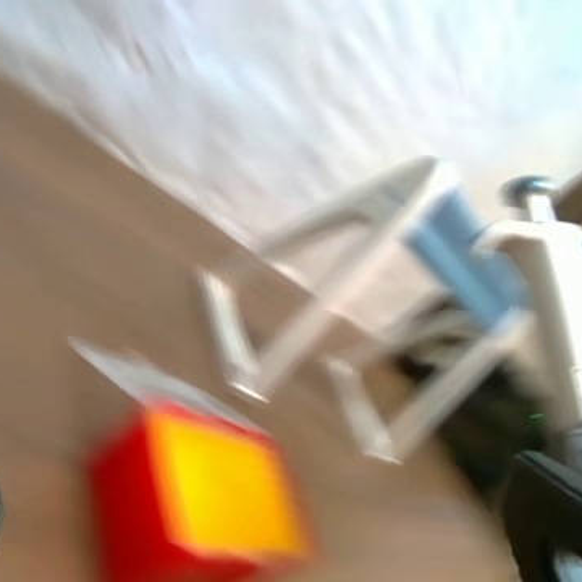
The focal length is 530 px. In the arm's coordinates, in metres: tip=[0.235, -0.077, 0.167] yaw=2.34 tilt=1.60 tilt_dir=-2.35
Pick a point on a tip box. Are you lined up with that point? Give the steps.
Tip box: at (201, 501)
Where the gripper would land if lowered straight down: below the picture
Gap right in the picture ≈ 0.089 m
Gap up in the picture ≈ 0.132 m
Picture right, in the arm's axes = (cos(yaw), sin(yaw)) = (cos(2.34), sin(2.34)) = (-0.696, 0.718)
Picture up, in the arm's axes = (-sin(yaw), cos(yaw)) = (-0.718, -0.696)
Move = gap right · picture right + gap up · picture up = 0.089 · (-0.696, 0.718) + 0.132 · (-0.718, -0.696) = (-0.157, -0.028) m
Goal = tip + move = (0.235, -0.077) + (-0.157, -0.028) = (0.078, -0.105) m
Distance to move = √((-0.157)² + (-0.028)²) = 0.159 m
Lined up (within 0.02 m)? 0.159 ≥ 0.02, so no
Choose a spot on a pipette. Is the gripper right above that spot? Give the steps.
Pipette: at (581, 330)
Where the gripper would land if lowered straight down: below the picture
Gap right in the picture ≈ 0.141 m
Gap up in the picture ≈ 0.160 m
Picture right, in the arm's axes = (cos(yaw), sin(yaw)) = (cos(2.34), sin(2.34)) = (-0.696, 0.718)
Picture up, in the arm's axes = (-sin(yaw), cos(yaw)) = (-0.718, -0.696)
Move = gap right · picture right + gap up · picture up = 0.141 · (-0.696, 0.718) + 0.160 · (-0.718, -0.696) = (-0.213, -0.010) m
Goal = tip + move = (0.235, -0.077) + (-0.213, -0.010) = (0.022, -0.087) m
Distance to move = √((-0.213)² + (-0.010)²) = 0.213 m
Lined up (within 0.02 m)? 0.213 ≥ 0.02, so no
